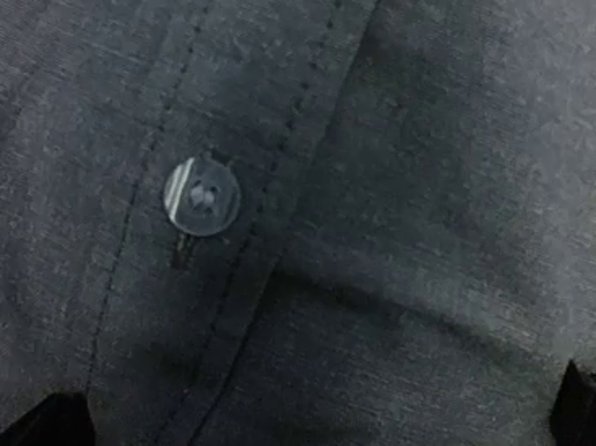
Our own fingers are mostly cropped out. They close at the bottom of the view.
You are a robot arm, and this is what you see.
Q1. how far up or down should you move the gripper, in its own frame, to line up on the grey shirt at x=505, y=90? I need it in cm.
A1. 5.2 centimetres up

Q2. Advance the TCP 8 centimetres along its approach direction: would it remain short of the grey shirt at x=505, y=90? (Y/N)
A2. N

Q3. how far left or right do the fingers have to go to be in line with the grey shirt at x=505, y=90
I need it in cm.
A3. 3.6 centimetres right

